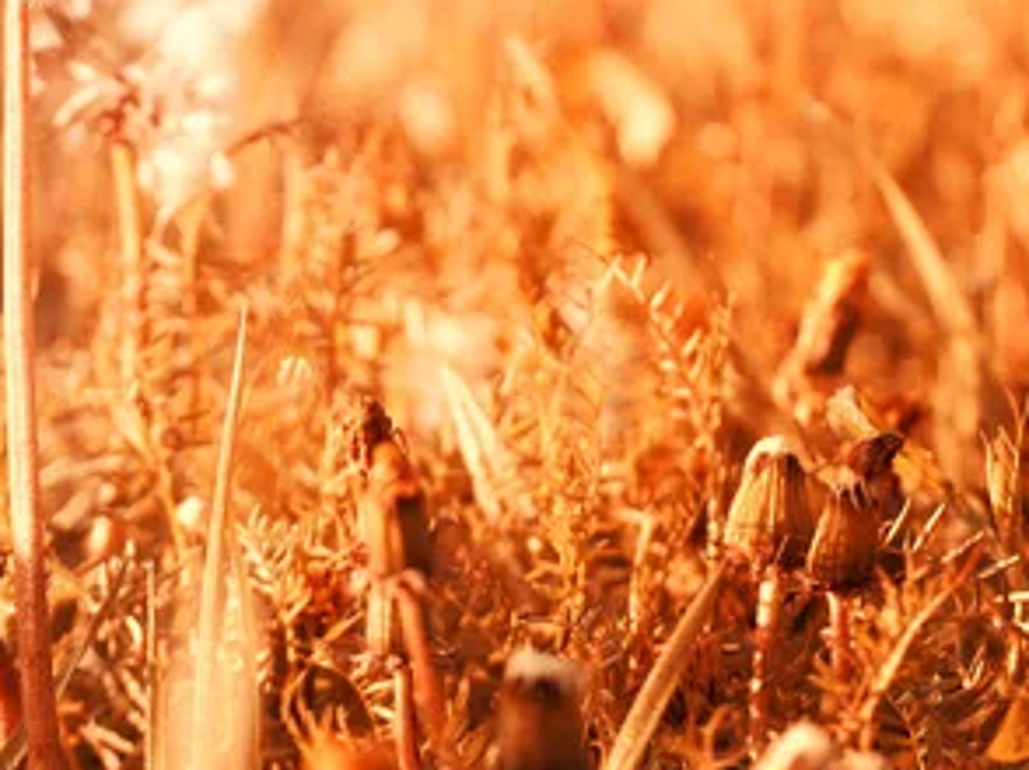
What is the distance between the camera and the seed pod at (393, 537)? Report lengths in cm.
39.9
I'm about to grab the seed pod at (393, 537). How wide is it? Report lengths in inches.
0.4
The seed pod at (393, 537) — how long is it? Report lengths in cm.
2.8
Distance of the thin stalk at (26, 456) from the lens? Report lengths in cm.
40.7
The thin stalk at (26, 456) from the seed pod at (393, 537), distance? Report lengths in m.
0.052
